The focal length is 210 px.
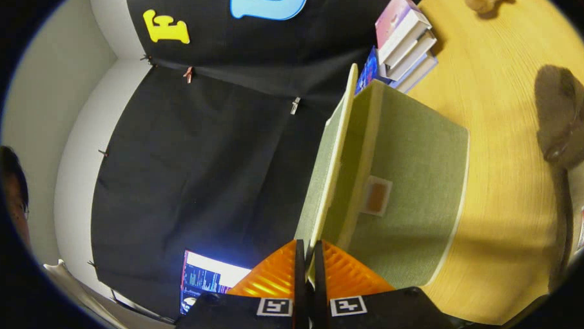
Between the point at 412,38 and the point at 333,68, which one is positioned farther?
the point at 333,68

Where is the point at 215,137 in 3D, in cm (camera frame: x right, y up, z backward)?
(-44.2, 17.1, -115.7)

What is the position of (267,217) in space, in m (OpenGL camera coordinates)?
(-0.129, -0.311, -1.044)

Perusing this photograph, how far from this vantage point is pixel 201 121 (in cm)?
118.6

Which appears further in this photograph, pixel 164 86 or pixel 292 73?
pixel 164 86

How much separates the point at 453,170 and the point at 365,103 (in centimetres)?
14.5

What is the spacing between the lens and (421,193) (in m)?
0.19

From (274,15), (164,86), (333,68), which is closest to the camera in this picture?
(274,15)

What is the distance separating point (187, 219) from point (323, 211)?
1110 mm

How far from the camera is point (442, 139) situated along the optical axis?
0.665ft

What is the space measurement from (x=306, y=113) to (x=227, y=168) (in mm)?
561

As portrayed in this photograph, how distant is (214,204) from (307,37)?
3.368 ft

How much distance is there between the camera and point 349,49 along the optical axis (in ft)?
2.46

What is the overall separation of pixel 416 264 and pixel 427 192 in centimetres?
9.9

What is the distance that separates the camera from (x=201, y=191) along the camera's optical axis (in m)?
1.07

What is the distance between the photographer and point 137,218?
0.99 metres

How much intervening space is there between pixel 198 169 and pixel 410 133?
1.12 m

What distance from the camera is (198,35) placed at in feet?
2.91

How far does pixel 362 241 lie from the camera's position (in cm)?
18.0

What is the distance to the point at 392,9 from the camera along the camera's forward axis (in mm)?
346

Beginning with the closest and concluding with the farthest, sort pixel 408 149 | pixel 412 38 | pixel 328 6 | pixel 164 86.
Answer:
pixel 408 149 < pixel 412 38 < pixel 328 6 < pixel 164 86

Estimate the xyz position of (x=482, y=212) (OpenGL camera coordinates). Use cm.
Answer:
(22.0, -7.0, -16.6)

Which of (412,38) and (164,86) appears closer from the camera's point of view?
(412,38)
